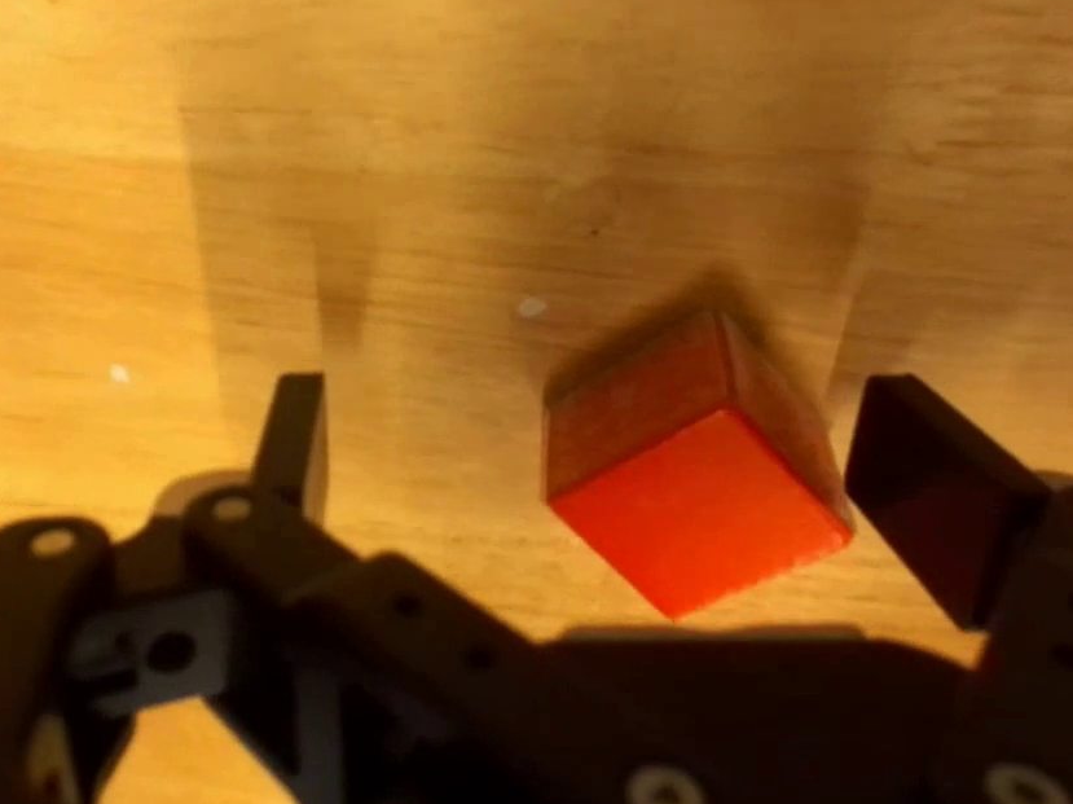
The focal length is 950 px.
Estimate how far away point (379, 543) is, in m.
0.196
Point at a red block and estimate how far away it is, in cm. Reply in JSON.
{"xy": [690, 465], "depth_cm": 13.8}
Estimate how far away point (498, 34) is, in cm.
14.2
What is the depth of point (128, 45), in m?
0.151
